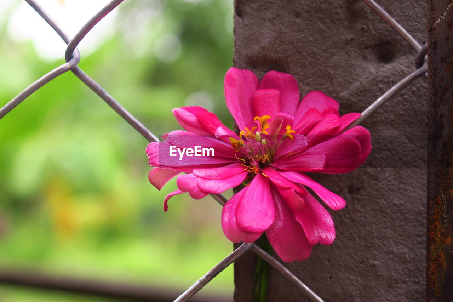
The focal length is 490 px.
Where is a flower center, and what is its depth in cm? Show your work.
Location: (259, 144)
Edge pixels: (241, 162), (281, 122)
Apparent size = sqrt((281 - 241)^2 + (162 - 122)^2) = 57 px
True size: about 1.7 cm
Distance from the camera = focal length * true size / apparent size = 490 * 1.7 / 57 = 14.6 cm
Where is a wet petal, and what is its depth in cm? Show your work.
Location: (287, 234)
Edge pixels: (272, 192), (297, 260)
Apparent size = sqrt((297 - 272)^2 + (260 - 192)^2) = 72 px
True size: about 1.9 cm
Distance from the camera = focal length * true size / apparent size = 490 * 1.9 / 72 = 12.9 cm
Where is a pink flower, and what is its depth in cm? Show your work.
Location: (266, 160)
Edge pixels: (150, 144), (358, 166)
Apparent size = sqrt((358 - 150)^2 + (166 - 144)^2) = 209 px
True size: about 5.9 cm
Distance from the camera = focal length * true size / apparent size = 490 * 5.9 / 209 = 13.8 cm
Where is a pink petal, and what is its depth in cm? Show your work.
Location: (181, 165)
Edge pixels: (146, 153), (234, 161)
Apparent size = sqrt((234 - 146)^2 + (161 - 153)^2) = 88 px
True size: about 2.5 cm
Distance from the camera = focal length * true size / apparent size = 490 * 2.5 / 88 = 13.9 cm
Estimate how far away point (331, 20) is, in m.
0.173
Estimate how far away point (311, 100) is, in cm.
15.4
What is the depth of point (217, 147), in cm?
14.5
